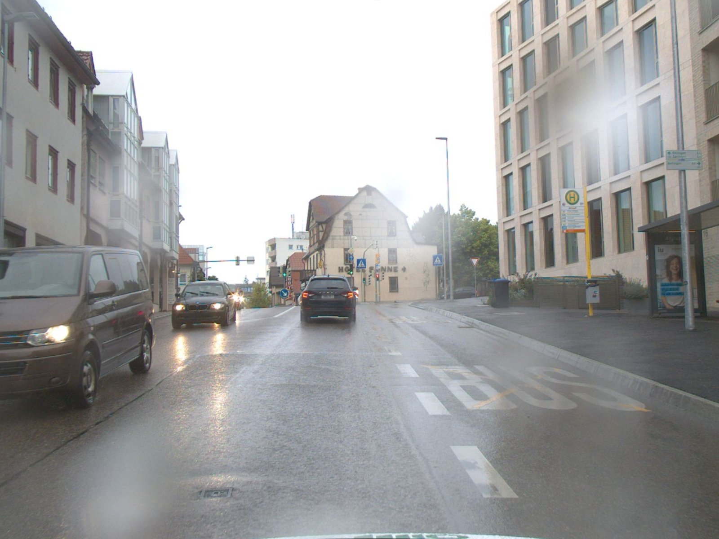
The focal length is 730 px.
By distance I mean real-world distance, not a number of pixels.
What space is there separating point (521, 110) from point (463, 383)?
42828 mm

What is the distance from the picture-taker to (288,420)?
7.50m

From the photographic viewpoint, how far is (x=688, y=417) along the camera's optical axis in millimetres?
7888

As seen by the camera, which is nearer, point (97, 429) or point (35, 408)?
point (97, 429)

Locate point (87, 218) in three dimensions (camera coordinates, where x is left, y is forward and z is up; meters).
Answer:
(10.20, 27.48, 1.84)

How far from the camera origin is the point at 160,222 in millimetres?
40626

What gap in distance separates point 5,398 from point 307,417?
3.54 m

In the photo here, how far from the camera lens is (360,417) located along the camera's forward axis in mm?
7623

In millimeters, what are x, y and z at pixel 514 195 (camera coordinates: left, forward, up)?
(-10853, 50541, 4953)

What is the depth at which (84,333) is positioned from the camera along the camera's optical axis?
868 cm

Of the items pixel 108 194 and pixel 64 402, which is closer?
pixel 64 402

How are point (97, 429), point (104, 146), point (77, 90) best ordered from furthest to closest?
1. point (104, 146)
2. point (77, 90)
3. point (97, 429)

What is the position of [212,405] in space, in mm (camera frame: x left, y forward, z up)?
(1650, 8215, -1465)

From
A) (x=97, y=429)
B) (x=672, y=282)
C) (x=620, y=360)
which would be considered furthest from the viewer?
(x=672, y=282)

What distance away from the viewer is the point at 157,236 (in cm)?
4056

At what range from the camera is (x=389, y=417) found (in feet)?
25.2

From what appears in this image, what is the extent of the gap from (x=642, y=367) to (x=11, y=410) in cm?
844

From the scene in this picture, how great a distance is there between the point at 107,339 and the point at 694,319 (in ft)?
46.1

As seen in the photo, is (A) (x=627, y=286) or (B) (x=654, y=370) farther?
(A) (x=627, y=286)

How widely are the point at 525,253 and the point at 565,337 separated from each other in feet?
115

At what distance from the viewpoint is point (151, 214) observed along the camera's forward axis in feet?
132

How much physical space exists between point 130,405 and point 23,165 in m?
14.9

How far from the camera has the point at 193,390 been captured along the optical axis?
374 inches
